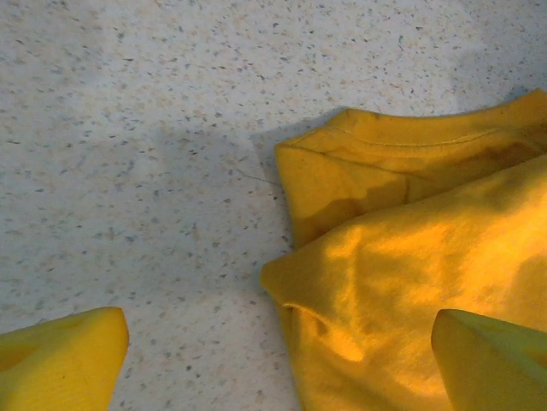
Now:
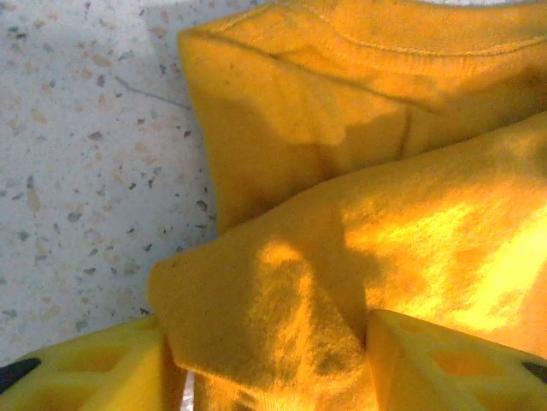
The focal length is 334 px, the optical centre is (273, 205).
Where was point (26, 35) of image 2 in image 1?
[196, 153]
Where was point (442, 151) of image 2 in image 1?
[427, 199]
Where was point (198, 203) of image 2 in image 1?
[282, 237]
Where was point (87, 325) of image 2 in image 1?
[220, 309]
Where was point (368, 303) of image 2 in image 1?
[391, 287]
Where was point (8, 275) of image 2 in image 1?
[181, 276]
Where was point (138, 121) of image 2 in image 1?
[249, 192]
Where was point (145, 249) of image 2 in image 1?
[253, 264]
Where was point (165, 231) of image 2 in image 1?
[263, 254]
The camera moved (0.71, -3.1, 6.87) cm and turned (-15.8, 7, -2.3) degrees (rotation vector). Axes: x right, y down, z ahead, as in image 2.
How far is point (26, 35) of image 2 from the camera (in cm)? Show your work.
In image 1: (196, 153)
Lens distortion: small
With the camera's turn undone = (196, 153) rotated by (15.8, -7, 2.3) degrees = (147, 43)
Parallax in x = 147 - 26 = 121 px
Pixels from centre = 147 - 273 = -126 px
Depth = (focal length * move right - pixels from centre * move ahead) / parallax = (334 * 0.71 - (-126) * 6.87) / 121 = (237.14 - (-865.62)) / 121 = 1102.76 / 121 = 9.1 cm
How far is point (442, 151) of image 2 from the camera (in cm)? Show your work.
In image 1: (427, 199)
Lens distortion: small
With the camera's turn undone = (427, 199) rotated by (15.8, -7, 2.3) degrees = (387, 112)
Parallax in x = 387 - 442 = -55 px
Pixels from centre = 387 - 273 = 114 px
Depth = (focal length * move right - pixels from centre * move ahead) / parallax = (334 * 0.71 - 114 * 6.87) / (-55) = (237.14 - 783.18) / (-55) = -546.04 / (-55) = 9.9 cm
